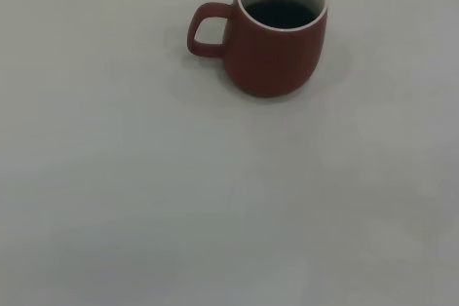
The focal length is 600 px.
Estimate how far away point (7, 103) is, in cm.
58.3
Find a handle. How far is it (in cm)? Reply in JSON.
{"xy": [209, 11], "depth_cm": 54.5}
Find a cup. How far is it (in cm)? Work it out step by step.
Position in the image: (270, 60)
Edges: (187, 44), (322, 44)
Size in pixels = 322 - 187 = 135 px
Real size ≈ 12.9 cm
Distance = focal length · real size / size in pixels = 600 · 12.9 / 135 = 57.3 cm
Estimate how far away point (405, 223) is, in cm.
52.3
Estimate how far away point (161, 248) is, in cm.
51.5
